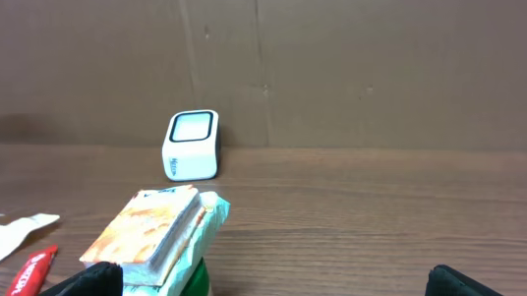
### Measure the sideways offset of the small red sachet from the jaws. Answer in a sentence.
Taken left-right from the claw, the small red sachet is located 26.8 centimeters left.

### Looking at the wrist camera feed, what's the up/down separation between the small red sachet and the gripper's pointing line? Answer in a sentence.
Looking through the wrist camera, the vertical separation between the gripper's forward line and the small red sachet is 18.6 centimeters down.

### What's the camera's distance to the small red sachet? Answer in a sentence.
The distance from the camera to the small red sachet is 34.0 centimeters.

